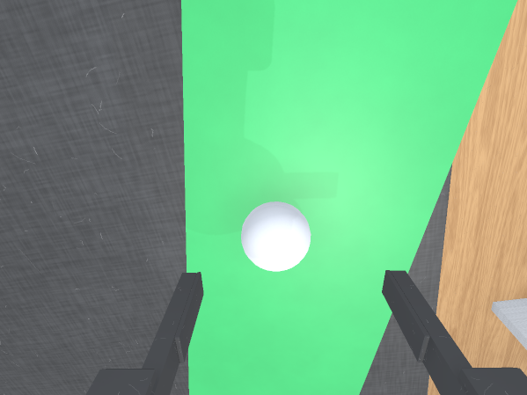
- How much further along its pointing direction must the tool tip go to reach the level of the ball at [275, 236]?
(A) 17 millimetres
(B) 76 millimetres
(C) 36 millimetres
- (B) 76 millimetres
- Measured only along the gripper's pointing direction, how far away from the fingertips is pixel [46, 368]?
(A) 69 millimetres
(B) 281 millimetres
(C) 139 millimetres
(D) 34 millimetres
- (C) 139 millimetres
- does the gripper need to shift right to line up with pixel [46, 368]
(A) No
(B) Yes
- (A) No
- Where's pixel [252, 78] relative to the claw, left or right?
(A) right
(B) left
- (B) left
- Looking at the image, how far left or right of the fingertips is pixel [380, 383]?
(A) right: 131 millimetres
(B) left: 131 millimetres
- (A) right: 131 millimetres
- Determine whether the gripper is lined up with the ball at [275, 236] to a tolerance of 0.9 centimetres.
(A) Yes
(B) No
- (B) No
